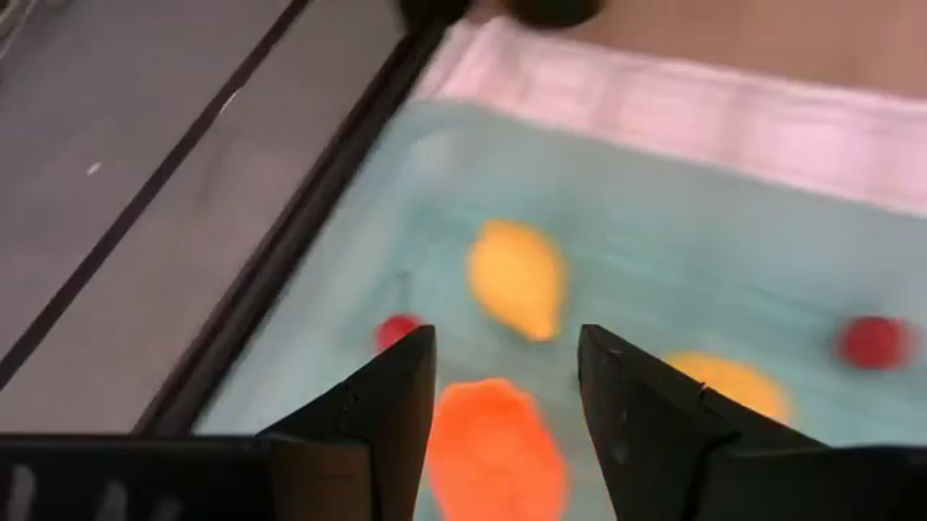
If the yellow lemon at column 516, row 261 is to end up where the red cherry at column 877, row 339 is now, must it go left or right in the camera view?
right
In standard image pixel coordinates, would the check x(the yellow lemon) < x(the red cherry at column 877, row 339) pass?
yes
